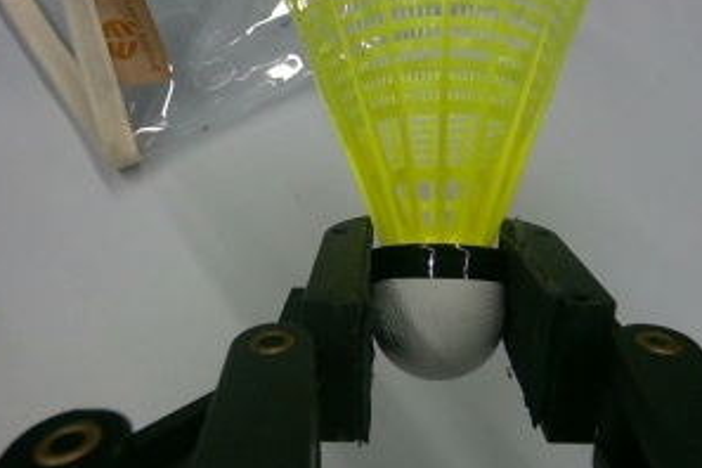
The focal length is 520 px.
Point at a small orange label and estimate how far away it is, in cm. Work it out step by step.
Pixel: (135, 46)
Edge pixels: (109, 44), (156, 28)
Apparent size = sqrt((156 - 109)^2 + (44 - 28)^2) = 50 px
True size ≈ 1.6 cm
Distance from the camera = focal length * true size / apparent size = 520 * 1.6 / 50 = 16.6 cm
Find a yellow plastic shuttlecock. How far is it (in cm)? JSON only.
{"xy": [438, 24], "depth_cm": 7.2}
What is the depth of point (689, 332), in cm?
16.5
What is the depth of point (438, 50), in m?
0.073
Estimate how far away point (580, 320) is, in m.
0.070
